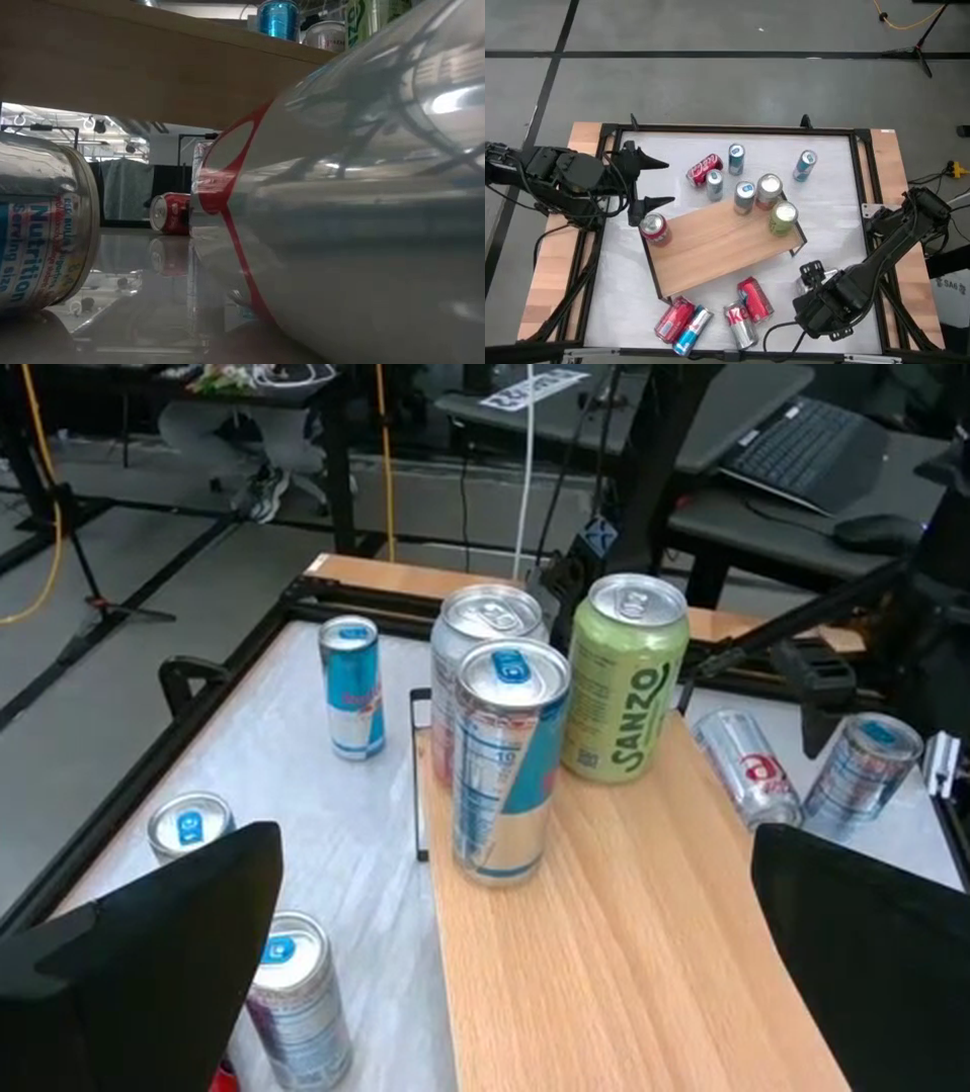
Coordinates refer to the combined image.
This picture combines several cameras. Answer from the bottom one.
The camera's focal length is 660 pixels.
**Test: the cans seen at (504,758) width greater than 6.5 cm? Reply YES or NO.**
NO

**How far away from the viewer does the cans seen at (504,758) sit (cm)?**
I'd estimate 30.5 cm.

